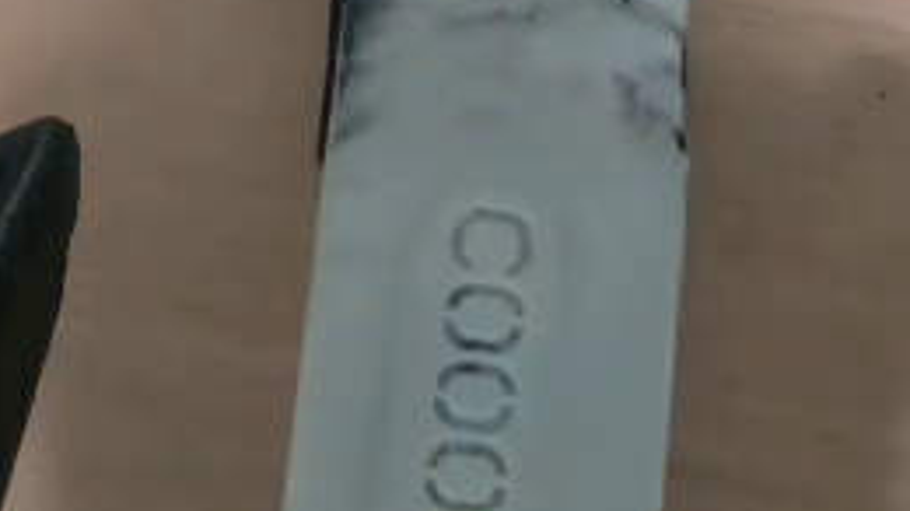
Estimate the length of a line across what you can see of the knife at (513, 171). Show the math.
True size: about 4.1 cm
Endpoints: (319, 152), (688, 189)
Apparent size = sqrt((688 - 319)^2 + (189 - 152)^2) = 371 px
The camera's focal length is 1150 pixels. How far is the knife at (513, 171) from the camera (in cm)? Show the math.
Distance = focal length * true size / apparent size = 1150 * 4.1 / 371 = 12.7 cm
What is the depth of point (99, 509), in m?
0.130
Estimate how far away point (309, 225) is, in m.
0.139
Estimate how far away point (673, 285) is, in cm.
12.6
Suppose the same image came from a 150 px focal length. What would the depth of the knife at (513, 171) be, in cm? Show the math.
Distance = focal length * true size / apparent size = 150 * 4.1 / 371 = 1.7 cm
